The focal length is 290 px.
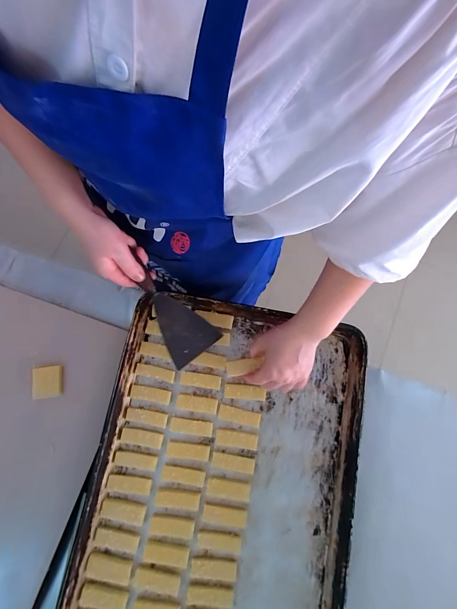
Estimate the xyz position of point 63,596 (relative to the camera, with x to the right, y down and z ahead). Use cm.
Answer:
(-24.4, 43.1, 43.1)

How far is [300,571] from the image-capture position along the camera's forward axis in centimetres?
46.8

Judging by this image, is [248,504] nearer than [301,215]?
No

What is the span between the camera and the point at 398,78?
15.5 cm

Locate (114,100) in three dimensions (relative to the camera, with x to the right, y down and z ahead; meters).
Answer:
(-0.065, -0.116, 0.165)

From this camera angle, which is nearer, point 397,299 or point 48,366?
point 48,366

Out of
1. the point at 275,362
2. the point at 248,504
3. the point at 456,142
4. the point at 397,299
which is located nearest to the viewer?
the point at 456,142

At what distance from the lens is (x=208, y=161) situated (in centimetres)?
19.7

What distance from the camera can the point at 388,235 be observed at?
0.289 metres

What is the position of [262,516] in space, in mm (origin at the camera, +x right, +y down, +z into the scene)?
(56, 353, 485)

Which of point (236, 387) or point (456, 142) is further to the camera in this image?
point (236, 387)

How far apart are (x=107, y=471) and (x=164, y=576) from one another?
0.607 feet

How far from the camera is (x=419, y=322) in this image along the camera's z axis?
1.913 meters

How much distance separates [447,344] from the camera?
5.794 ft

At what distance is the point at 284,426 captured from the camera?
1.684 feet

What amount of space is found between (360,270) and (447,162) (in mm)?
137

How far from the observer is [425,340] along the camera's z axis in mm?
1853

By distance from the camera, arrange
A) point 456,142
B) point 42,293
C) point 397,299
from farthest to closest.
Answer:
1. point 397,299
2. point 42,293
3. point 456,142

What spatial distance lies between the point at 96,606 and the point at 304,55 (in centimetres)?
72.2

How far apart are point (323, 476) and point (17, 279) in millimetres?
677

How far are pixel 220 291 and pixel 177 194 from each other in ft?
1.122

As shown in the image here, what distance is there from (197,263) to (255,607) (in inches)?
21.57

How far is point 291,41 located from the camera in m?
0.150
